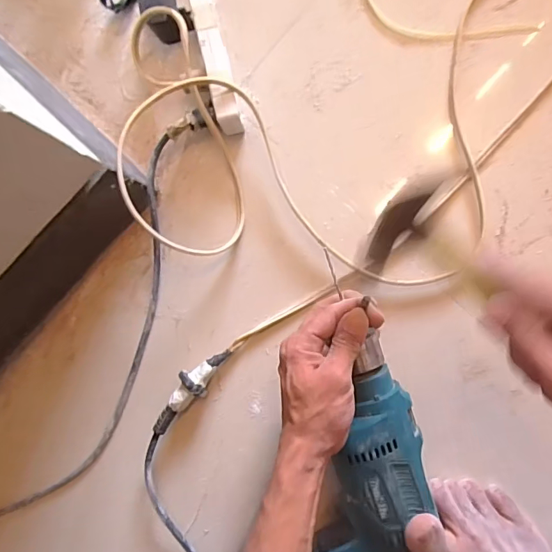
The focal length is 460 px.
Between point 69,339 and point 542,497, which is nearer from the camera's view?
point 542,497

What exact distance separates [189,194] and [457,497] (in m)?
0.416

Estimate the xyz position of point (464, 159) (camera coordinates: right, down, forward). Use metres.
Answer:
(0.193, -0.119, 0.463)

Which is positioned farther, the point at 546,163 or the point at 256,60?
the point at 256,60

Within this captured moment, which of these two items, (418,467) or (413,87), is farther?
(413,87)

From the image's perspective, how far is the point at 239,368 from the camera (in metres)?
0.494

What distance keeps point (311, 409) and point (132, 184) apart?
0.283m

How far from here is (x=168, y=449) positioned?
0.478m

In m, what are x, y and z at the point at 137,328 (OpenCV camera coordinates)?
(-0.149, 0.057, 0.504)

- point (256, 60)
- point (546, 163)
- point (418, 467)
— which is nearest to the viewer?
point (418, 467)

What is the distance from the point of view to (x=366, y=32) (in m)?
0.490

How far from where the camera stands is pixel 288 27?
0.506 metres

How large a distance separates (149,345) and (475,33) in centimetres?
47.0

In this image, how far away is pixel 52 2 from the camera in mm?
546

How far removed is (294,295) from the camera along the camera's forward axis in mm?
486

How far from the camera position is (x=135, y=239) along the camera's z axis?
0.519 m

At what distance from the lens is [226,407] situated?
490 mm

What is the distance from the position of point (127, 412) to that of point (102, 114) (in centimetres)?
32.9

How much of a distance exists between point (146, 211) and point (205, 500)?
0.308 m

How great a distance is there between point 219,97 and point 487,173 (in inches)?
11.10

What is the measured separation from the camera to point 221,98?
467 millimetres

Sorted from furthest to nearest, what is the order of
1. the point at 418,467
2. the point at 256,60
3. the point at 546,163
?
the point at 256,60
the point at 546,163
the point at 418,467

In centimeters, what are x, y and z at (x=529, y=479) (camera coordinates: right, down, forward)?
(26.0, 20.9, 45.0)
